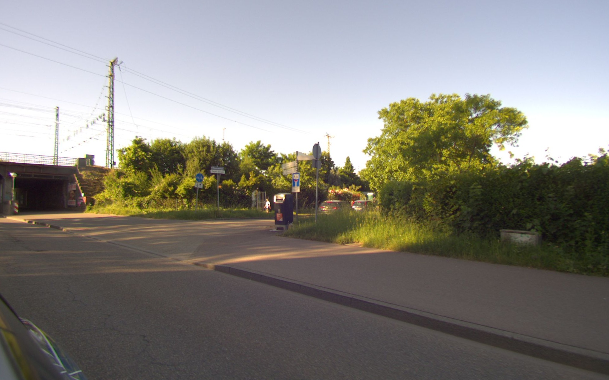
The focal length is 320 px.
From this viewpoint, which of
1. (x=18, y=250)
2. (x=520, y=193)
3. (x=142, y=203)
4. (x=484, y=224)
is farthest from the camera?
(x=142, y=203)

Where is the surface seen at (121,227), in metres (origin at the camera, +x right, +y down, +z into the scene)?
(-9.66, 2.05, 17.19)

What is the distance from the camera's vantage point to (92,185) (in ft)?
129

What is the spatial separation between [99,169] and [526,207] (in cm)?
4798

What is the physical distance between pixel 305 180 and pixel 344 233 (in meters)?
21.6

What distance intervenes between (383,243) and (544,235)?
12.0ft

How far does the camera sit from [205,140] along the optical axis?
1764 inches

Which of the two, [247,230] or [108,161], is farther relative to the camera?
[108,161]

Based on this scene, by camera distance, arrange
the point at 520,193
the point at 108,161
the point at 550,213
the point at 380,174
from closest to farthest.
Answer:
1. the point at 550,213
2. the point at 520,193
3. the point at 380,174
4. the point at 108,161

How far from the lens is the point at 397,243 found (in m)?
8.80

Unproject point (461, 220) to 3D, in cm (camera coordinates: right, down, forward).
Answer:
(459, 88, 898)

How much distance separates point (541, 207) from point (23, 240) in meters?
17.3

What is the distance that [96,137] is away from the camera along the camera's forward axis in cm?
5331

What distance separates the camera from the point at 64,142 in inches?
2634

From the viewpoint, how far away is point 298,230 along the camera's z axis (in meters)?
11.8

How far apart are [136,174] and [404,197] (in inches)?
1565

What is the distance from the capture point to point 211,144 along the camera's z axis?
1734 inches

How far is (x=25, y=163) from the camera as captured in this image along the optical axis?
37361 mm

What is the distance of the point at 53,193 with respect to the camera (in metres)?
46.6

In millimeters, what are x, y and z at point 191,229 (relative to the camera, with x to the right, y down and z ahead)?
(-5444, 1970, 15843)

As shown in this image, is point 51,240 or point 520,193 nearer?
point 520,193

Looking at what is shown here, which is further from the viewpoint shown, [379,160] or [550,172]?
[379,160]

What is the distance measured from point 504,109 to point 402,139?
2630 centimetres
